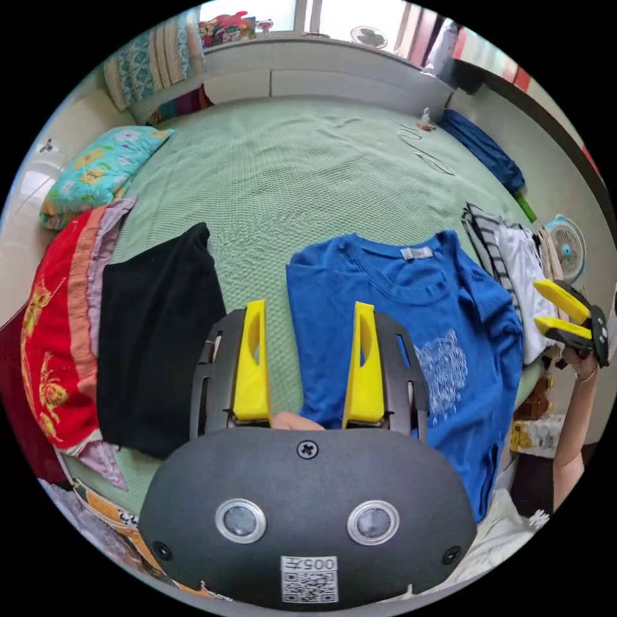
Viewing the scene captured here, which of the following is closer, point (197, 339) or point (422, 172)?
point (197, 339)

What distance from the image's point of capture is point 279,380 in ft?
0.776

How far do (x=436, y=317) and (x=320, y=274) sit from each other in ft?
0.736

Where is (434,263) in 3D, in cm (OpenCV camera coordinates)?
(25.1, -10.2, 30.9)

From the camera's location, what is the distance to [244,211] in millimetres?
311

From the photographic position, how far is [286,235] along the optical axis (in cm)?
29.6

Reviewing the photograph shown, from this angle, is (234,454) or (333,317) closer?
(234,454)

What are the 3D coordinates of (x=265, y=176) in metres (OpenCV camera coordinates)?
(-0.108, -0.322, 0.345)

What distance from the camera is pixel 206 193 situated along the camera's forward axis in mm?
335

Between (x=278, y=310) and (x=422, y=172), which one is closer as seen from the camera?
(x=278, y=310)

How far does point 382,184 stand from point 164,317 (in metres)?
0.542

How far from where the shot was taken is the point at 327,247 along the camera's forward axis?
0.940 feet

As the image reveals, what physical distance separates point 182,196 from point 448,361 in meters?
0.699

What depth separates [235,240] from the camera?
29.2cm

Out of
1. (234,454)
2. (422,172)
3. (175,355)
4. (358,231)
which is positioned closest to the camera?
(234,454)

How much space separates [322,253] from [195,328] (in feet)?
0.732

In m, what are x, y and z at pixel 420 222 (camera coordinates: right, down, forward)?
(0.252, -0.210, 0.340)

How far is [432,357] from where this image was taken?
10.50 inches

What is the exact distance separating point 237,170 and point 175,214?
0.193m

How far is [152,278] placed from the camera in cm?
24.4

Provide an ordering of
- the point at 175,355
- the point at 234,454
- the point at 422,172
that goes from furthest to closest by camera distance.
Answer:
the point at 422,172 → the point at 175,355 → the point at 234,454

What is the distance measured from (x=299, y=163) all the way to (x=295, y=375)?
47.9 cm

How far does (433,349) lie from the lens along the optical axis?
0.270 metres
